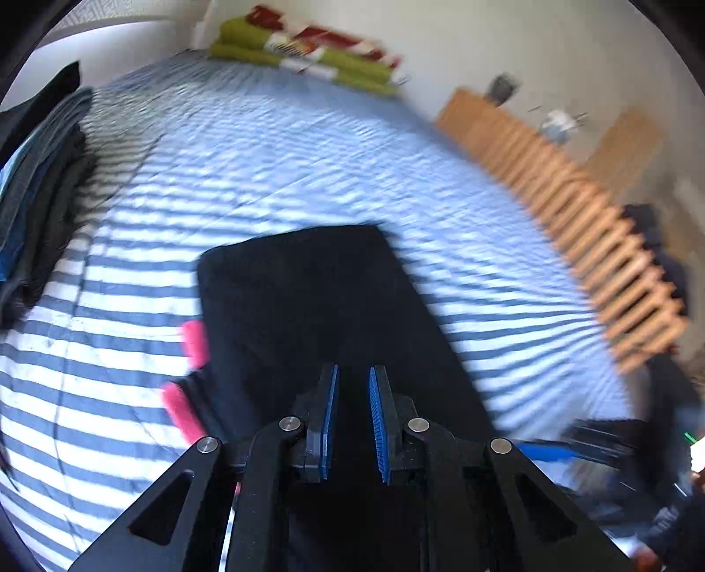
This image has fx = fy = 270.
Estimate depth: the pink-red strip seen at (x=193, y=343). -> 14.4 centimetres
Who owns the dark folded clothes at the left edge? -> I can't tell from the photo.
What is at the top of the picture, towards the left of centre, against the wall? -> It is a stack of folded green and red fabric items.
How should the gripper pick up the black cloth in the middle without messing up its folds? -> Grip all the layers together at a folded edge and lift slowly, keeping it supported so that it doesn't unfold.
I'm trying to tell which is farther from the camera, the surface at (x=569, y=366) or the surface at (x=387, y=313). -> the surface at (x=569, y=366)
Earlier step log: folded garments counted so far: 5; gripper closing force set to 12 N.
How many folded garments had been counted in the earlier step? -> The earlier step had counted 5 folded garments.
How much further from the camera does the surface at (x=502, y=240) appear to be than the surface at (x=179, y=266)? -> 29.6 centimetres
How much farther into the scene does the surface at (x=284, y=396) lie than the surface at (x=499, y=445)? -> 7.2 centimetres
